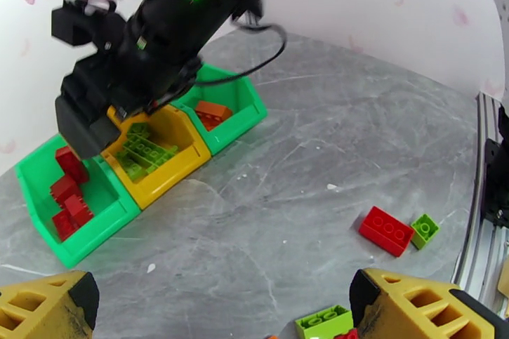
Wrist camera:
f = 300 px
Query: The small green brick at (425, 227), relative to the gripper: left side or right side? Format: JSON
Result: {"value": "right"}
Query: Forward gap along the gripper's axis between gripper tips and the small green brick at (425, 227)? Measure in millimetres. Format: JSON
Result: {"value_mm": 144}
